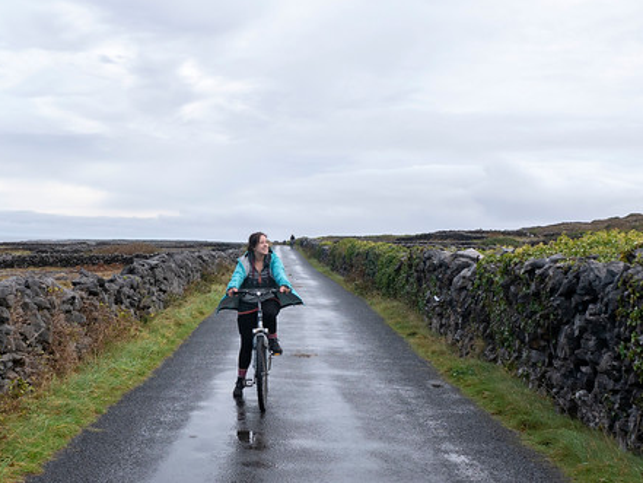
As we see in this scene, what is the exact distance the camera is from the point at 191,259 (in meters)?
32.1

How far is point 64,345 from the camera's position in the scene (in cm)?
1232

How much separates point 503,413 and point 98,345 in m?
7.47

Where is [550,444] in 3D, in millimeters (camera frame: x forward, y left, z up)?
(8964, -2599, -2316)

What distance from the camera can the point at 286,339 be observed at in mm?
17477

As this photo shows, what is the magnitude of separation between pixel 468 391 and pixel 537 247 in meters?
3.25

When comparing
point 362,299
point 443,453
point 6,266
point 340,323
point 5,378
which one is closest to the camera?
point 443,453

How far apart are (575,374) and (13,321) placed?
7679mm

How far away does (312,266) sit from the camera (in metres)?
59.8

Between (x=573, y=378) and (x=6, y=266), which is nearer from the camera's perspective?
(x=573, y=378)

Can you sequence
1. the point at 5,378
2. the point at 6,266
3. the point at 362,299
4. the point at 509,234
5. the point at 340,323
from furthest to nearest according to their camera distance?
the point at 509,234, the point at 6,266, the point at 362,299, the point at 340,323, the point at 5,378

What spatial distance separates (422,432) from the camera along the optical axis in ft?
30.5

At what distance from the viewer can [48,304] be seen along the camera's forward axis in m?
12.4

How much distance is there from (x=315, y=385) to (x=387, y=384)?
120 cm

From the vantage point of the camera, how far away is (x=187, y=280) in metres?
28.7

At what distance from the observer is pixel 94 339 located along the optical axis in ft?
45.6

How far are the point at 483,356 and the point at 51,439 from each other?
8.49 m

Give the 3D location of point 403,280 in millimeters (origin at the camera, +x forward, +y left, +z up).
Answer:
(24960, -2608, -1276)

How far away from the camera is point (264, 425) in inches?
370

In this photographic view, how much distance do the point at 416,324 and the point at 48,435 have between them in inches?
518

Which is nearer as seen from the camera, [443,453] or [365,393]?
[443,453]

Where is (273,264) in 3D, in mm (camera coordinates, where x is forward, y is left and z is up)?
(10979, 699, -338)

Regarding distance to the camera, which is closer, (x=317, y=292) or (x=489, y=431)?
(x=489, y=431)
